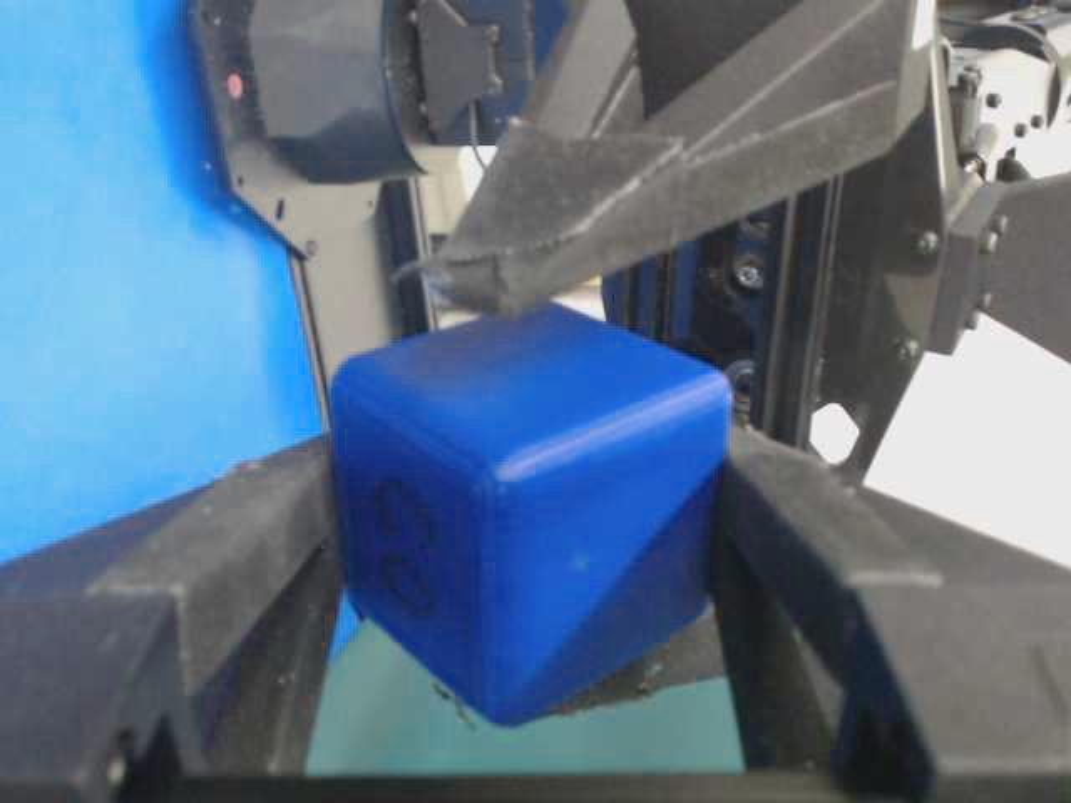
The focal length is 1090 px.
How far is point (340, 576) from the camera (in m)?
0.147
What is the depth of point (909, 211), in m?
0.204
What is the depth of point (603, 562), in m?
0.129
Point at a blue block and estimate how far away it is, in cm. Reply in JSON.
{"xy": [529, 460], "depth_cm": 11.8}
